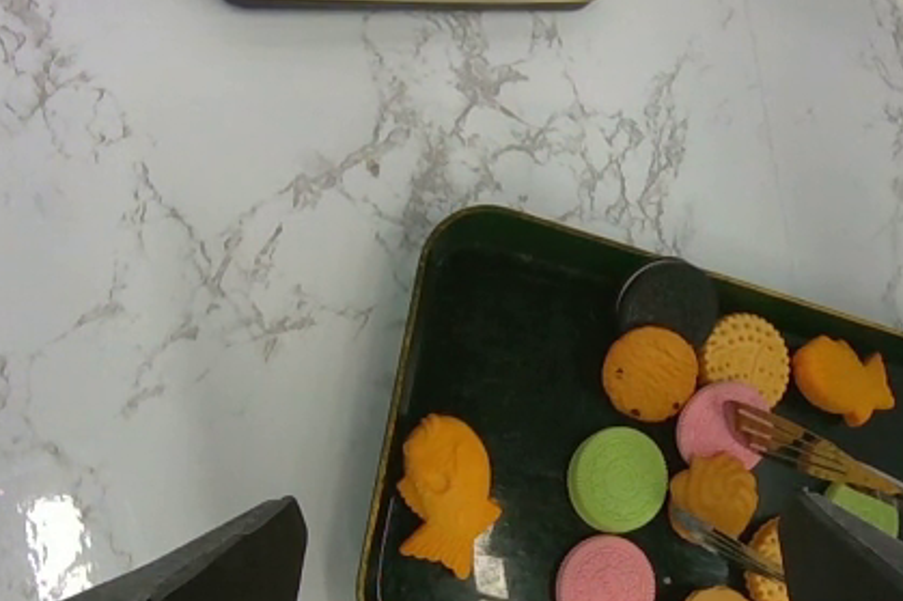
With the picture turned half a revolution, where would the orange cookie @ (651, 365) lie relative to the gripper, left or right?
A) left
B) right
A
Which side should I shove the orange cookie from, right or left, so it slides out of the frame across the closer side edge?
A) left
B) right
A
